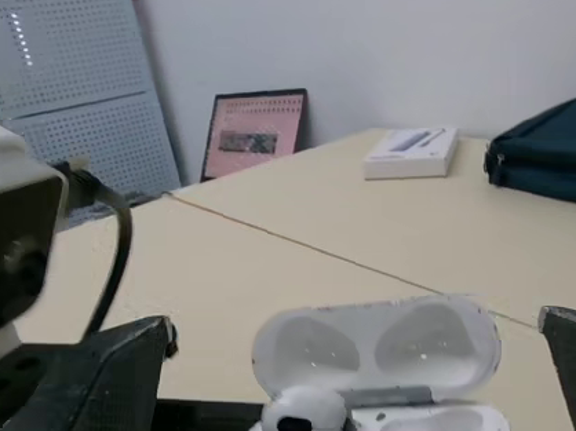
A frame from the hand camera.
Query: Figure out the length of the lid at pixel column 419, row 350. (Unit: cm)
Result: 5.4 centimetres
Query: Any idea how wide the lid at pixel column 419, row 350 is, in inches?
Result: 0.8 inches
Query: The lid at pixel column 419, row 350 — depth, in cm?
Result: 11.3 centimetres
